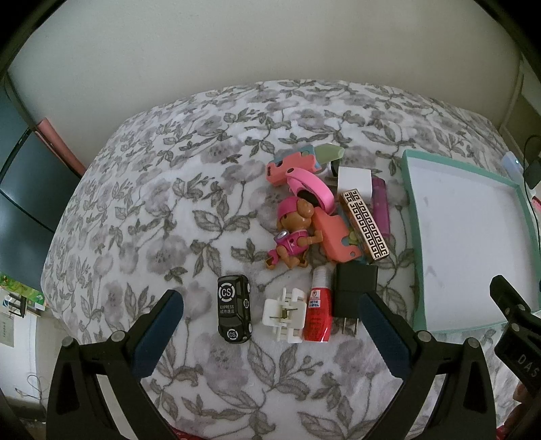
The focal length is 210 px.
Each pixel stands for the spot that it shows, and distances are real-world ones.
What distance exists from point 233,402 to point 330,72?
662 mm

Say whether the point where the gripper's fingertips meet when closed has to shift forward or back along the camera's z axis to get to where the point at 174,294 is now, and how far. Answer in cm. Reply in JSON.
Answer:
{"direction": "back", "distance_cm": 3.5}

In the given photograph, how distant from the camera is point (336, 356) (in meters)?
0.171

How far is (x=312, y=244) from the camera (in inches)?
8.95

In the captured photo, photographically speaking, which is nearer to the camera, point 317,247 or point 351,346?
point 351,346

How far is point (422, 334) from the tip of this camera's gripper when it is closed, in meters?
0.094

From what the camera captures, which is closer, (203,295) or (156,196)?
(203,295)

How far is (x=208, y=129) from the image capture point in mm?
377

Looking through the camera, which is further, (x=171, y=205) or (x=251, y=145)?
(x=251, y=145)

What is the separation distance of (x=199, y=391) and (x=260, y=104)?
50.1cm

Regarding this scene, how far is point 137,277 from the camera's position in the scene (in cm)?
25.5

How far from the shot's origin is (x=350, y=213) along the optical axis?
0.201 metres

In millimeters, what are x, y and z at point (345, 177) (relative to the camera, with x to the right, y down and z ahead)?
(90, -65, 228)

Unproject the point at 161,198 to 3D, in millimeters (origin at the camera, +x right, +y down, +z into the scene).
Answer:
(-181, -58, 311)

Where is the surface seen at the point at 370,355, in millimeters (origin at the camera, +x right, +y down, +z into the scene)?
(100, 122, 163)

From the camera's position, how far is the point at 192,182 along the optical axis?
30.7 centimetres

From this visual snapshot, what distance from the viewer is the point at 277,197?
0.870ft

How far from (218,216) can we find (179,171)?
0.433ft

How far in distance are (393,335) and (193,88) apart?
714 millimetres

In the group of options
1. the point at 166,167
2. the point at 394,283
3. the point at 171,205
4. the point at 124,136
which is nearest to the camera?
the point at 394,283

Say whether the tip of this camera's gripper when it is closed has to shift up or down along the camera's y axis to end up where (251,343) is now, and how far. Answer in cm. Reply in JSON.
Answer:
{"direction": "down", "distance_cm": 7.8}

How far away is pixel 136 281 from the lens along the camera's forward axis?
0.829 ft

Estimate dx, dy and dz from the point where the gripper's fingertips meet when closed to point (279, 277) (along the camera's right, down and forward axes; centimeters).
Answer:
(1.1, 1.2, 8.9)

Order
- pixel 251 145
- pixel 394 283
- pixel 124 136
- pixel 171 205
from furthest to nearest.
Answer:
pixel 124 136, pixel 251 145, pixel 171 205, pixel 394 283

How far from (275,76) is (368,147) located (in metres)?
0.358

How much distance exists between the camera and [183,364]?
19.1cm

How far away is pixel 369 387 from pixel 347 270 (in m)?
0.126
